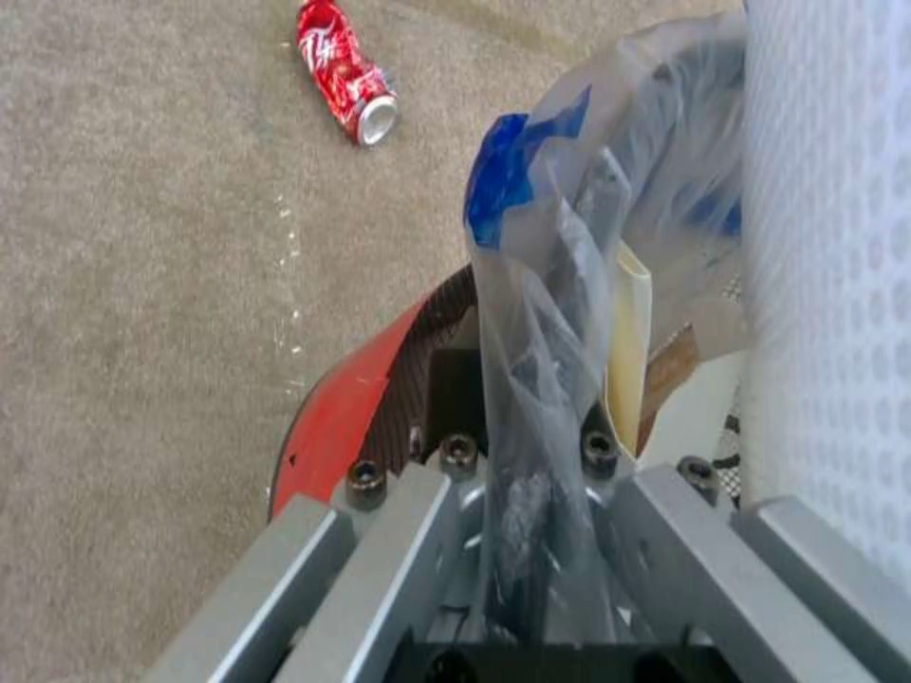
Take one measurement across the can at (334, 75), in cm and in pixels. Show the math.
Physical span ≈ 6.1 cm
Edge pixels: (317, 87), (364, 56)
Span in pixels = √((364 - 317)² + (87 - 56)²) = 56 px
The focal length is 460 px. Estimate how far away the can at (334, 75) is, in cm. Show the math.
Distance = focal length · physical span / span in pixels = 460 · 6.1 / 56 = 50.1 cm
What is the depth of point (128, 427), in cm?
37.5
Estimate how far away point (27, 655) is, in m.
0.317
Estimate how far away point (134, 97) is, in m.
0.451
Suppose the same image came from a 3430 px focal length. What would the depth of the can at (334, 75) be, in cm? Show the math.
Distance = focal length · physical span / span in pixels = 3430 · 6.1 / 56 = 373.6 cm
